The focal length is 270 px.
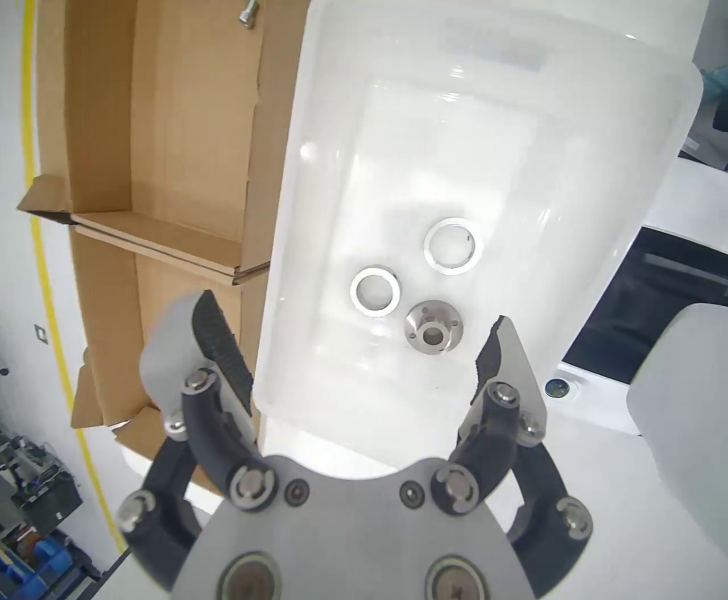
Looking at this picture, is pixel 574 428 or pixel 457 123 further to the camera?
pixel 574 428

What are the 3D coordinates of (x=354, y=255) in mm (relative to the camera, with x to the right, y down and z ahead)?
(0, -48, 270)

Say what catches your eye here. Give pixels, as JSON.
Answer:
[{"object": "clear tray", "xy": [296, 170]}]

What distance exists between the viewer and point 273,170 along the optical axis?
23.1 cm

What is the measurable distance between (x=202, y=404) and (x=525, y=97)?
28.2cm

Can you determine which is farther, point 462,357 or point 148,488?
point 462,357

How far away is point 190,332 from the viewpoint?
0.271 ft

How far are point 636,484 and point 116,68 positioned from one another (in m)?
1.643

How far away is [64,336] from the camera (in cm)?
162.2

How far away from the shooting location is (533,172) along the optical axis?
0.211 m

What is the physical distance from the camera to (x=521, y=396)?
85 mm

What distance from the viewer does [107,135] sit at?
26.7 cm

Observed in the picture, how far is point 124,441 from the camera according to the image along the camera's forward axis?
38.6cm

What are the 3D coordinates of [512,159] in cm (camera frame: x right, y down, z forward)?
(12.6, -11.6, 21.2)

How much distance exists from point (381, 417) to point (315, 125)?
0.316m

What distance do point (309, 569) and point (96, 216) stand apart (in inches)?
14.86

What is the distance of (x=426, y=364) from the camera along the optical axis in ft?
0.945

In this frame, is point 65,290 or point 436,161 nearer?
point 436,161
